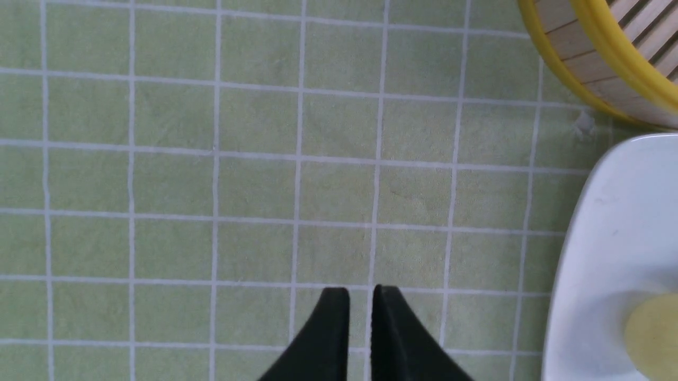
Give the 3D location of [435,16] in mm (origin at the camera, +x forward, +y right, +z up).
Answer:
(288, 56, 108)

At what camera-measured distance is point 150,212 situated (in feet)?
0.941

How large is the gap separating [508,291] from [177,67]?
24.6 cm

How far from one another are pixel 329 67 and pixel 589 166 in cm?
17.6

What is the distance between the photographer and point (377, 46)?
0.287m

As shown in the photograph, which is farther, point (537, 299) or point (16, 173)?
point (537, 299)

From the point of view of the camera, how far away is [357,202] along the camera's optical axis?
29.6 cm

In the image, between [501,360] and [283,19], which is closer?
[283,19]

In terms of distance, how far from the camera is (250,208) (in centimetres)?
29.1

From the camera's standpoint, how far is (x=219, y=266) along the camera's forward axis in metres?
0.293

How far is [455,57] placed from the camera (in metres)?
0.291

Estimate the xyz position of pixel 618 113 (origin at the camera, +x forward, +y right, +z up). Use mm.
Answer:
(289, 166, 50)

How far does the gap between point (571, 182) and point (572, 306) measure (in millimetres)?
78

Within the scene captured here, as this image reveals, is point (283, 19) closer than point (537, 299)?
Yes

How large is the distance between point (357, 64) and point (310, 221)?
3.90 inches

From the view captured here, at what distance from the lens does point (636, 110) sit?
0.901ft

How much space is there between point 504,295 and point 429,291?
49 mm

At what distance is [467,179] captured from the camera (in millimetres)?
299

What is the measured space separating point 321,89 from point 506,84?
0.113m

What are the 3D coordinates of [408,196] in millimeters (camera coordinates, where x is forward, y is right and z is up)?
(298, 41, 0)

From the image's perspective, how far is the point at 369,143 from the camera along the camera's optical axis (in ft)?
0.959
